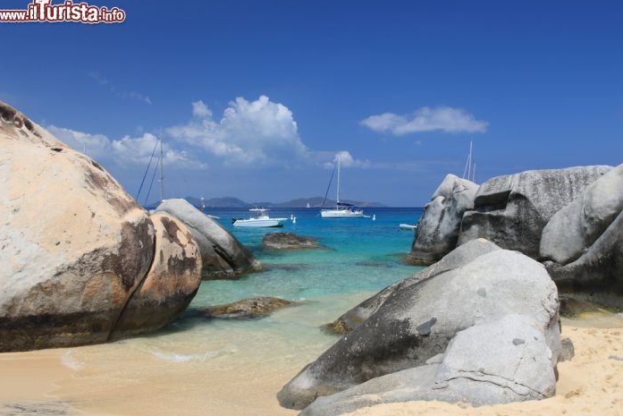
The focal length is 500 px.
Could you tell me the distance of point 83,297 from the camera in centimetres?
636

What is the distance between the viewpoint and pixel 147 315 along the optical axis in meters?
7.24

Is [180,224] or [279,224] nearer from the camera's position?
[180,224]

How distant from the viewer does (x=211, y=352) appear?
22.5ft

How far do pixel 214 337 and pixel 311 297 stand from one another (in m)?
4.32

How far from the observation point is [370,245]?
28.4 meters

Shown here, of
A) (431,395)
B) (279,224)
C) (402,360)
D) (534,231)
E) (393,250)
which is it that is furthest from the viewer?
(279,224)

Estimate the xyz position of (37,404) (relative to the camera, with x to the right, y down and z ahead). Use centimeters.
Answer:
(-236, 170, 433)

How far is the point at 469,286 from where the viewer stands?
4.93 m

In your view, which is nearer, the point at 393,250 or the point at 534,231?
the point at 534,231

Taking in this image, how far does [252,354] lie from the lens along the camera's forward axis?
6804 mm

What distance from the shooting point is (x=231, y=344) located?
23.9 ft

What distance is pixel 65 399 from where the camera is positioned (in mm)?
4698

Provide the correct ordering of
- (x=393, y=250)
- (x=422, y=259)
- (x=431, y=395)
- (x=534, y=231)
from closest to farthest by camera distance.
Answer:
(x=431, y=395) → (x=534, y=231) → (x=422, y=259) → (x=393, y=250)

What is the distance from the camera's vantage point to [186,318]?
894cm

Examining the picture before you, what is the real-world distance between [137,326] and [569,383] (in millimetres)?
5594

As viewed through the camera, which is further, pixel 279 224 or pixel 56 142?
pixel 279 224

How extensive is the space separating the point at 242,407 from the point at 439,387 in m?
2.05

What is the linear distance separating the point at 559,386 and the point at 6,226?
6.32 m

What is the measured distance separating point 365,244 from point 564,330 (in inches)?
888

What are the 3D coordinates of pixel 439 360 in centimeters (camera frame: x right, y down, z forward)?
(107, 127, 418)

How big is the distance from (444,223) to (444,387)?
691 inches

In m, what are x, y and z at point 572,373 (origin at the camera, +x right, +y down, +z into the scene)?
(2.27, 1.44, 4.34)
